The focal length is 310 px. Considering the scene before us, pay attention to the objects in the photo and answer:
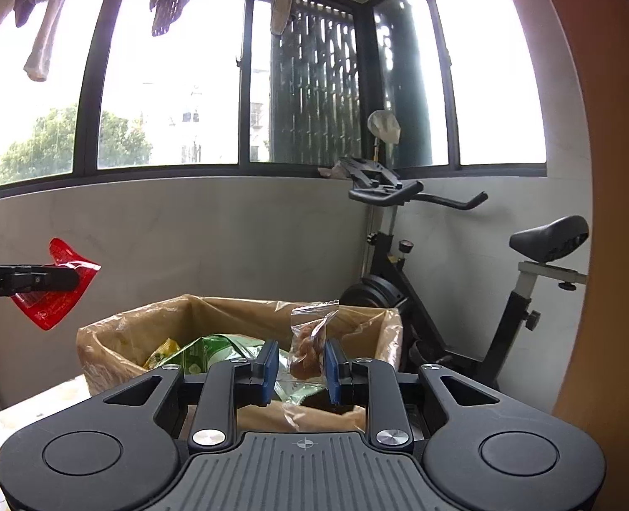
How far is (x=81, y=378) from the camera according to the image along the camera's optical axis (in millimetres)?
502

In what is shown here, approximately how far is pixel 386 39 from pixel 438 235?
1.305 meters

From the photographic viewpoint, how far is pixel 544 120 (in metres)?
0.782

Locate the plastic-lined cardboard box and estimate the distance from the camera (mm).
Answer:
(107, 336), 280 mm

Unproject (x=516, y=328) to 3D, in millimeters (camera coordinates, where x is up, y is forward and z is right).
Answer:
(-190, 704, 556)

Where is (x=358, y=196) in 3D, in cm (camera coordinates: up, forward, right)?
(18.5, 95.5, 13.6)

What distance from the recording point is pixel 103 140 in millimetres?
1060

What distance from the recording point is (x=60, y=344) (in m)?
0.918

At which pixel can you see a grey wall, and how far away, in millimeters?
[191, 240], 1168 millimeters

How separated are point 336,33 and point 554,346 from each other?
204.4cm

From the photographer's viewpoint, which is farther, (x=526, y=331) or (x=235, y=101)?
(x=235, y=101)

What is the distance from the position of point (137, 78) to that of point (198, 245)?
85.4cm

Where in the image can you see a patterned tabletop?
(7, 424)

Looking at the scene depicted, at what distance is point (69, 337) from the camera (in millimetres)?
940

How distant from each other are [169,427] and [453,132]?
60.18 inches

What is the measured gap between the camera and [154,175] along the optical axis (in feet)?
3.884

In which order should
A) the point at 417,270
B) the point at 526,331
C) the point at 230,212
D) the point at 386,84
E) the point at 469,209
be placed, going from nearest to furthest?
the point at 526,331, the point at 469,209, the point at 230,212, the point at 417,270, the point at 386,84

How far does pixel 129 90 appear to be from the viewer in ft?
3.518

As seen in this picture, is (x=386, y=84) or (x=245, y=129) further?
(x=386, y=84)

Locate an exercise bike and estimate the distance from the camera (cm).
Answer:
(414,303), 104.2 cm

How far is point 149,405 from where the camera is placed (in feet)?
0.202
